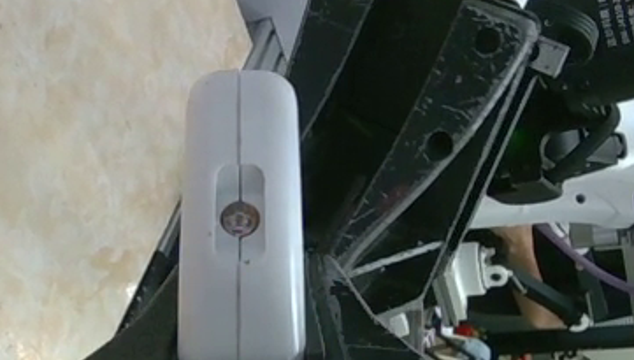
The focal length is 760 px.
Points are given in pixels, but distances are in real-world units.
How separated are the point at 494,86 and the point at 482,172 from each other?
0.04 m

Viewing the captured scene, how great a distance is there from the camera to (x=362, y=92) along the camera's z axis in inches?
9.39

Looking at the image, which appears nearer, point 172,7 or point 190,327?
point 190,327

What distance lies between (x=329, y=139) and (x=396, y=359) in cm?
14.5

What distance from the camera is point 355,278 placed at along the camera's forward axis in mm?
243

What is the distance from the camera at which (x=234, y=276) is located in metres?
0.10

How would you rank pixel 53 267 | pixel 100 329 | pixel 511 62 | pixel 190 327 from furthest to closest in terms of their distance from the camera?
pixel 100 329 → pixel 53 267 → pixel 511 62 → pixel 190 327

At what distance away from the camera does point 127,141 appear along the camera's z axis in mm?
544

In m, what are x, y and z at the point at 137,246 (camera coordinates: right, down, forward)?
(-0.129, 0.048, 0.537)

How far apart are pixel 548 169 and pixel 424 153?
0.510 ft

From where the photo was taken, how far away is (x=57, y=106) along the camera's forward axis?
18.42 inches

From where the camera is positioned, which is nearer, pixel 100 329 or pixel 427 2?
pixel 427 2

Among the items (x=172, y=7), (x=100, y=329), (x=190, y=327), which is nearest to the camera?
(x=190, y=327)

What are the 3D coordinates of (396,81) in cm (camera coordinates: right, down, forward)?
(2.4, -3.0, 23.5)

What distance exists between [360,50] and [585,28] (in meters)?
0.10

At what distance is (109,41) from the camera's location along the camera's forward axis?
1.764 ft

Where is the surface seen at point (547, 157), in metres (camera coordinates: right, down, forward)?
(0.105, -0.011, 0.356)

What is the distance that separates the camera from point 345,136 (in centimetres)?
23.8

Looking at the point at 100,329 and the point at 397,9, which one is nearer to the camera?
the point at 397,9

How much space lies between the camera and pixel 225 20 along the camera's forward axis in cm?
74.9

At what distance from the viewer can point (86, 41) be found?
51.0 cm

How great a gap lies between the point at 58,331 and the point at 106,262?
0.07 metres
